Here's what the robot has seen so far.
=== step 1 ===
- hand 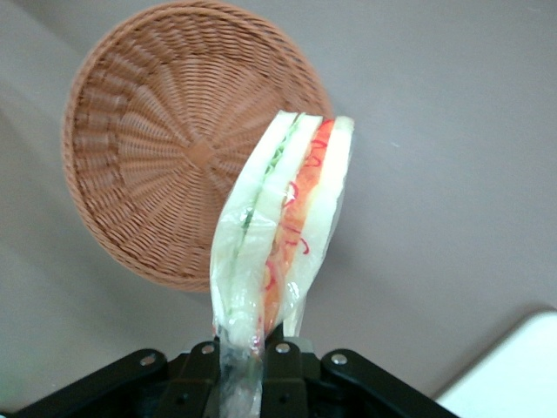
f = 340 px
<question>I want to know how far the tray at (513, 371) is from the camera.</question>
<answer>38.5 centimeters.</answer>
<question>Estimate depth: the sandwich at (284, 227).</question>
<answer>15.8 centimeters.</answer>
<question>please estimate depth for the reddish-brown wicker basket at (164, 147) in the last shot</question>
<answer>39.2 centimeters.</answer>
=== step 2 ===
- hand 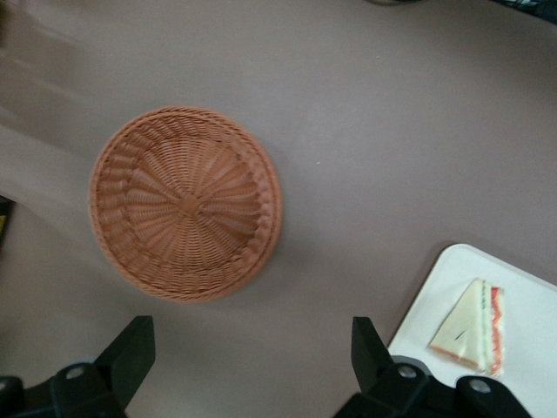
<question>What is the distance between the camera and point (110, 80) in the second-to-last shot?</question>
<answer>36.5 centimeters.</answer>
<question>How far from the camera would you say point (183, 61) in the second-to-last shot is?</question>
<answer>37.5 centimeters.</answer>
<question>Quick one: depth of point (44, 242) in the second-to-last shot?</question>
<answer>44.6 centimeters.</answer>
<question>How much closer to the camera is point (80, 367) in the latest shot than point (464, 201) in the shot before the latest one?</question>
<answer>26.2 centimeters.</answer>
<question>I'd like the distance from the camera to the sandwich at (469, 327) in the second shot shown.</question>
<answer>54.6 centimeters.</answer>
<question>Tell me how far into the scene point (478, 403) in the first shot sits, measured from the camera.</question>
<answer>39.6 centimeters.</answer>
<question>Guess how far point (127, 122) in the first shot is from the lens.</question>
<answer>39.7 centimeters.</answer>
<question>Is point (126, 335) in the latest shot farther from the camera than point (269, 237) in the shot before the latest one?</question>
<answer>No.</answer>
